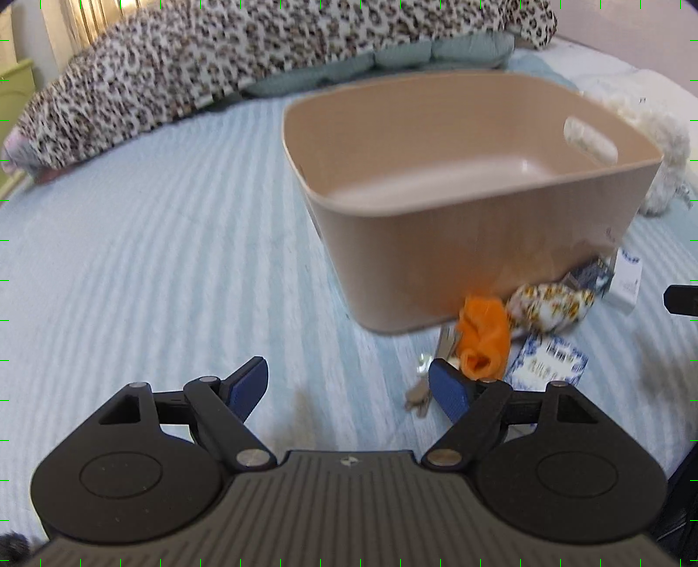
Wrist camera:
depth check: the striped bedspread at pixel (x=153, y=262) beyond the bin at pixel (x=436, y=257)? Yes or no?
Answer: yes
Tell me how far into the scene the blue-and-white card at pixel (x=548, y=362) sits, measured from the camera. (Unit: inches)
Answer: 6.6
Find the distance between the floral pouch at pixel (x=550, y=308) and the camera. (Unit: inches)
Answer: 6.9
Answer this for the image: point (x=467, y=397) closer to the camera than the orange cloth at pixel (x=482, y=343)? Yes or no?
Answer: yes
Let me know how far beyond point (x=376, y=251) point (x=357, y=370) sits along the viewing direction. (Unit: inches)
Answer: 2.0
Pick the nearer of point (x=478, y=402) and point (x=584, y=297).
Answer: point (x=478, y=402)
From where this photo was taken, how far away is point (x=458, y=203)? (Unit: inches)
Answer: 5.3
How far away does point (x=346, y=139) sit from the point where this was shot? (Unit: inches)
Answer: 11.6
